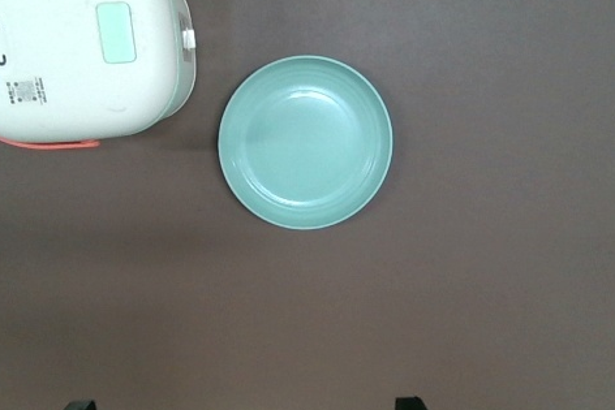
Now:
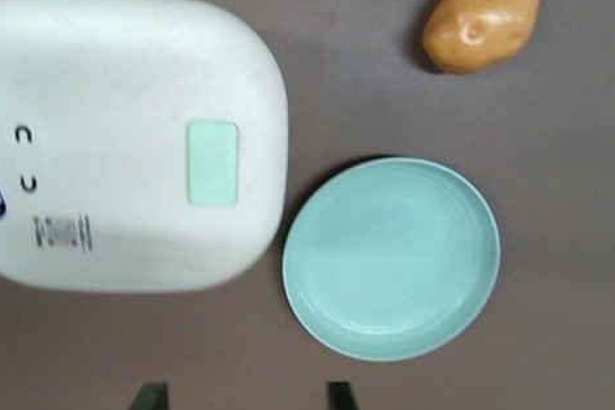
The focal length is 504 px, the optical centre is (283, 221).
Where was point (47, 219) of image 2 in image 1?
[15, 83]
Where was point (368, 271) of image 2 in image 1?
[291, 157]
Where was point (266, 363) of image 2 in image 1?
[222, 245]
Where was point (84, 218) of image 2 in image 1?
[38, 80]
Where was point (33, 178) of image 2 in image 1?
[3, 55]
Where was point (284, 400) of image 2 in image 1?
[241, 276]
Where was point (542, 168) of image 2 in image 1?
[420, 56]
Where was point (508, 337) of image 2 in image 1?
[419, 206]
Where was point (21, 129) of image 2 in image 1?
out of view
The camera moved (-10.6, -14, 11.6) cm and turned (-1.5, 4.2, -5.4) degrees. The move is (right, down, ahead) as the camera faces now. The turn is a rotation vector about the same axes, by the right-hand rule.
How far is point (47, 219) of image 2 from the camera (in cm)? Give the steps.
Match in image 1: (15, 83)
Lens distortion: small
Corrected for the turn = (15, 83) rotated by (1.5, -4.2, 5.4) degrees = (-21, 35)
Disparity in y = 35 - 219 = -184 px
Pixels from centre = 35 - 221 = -186 px
Depth = (focal length * move down - pixels from centre * move ahead) / disparity = (504 * (-14) - (-186) * 11.6) / (-184) = (-7056 - (-2157.6)) / (-184) = -4898.4 / (-184) = 26.6 cm
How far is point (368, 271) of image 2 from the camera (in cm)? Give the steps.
Match in image 1: (291, 157)
Lens distortion: small
Corrected for the turn = (291, 157) rotated by (1.5, -4.2, 5.4) degrees = (261, 143)
Disparity in y = 143 - 271 = -128 px
Pixels from centre = 143 - 221 = -78 px
Depth = (focal length * move down - pixels from centre * move ahead) / disparity = (504 * (-14) - (-78) * 11.6) / (-128) = (-7056 - (-904.8)) / (-128) = -6151.2 / (-128) = 48.1 cm
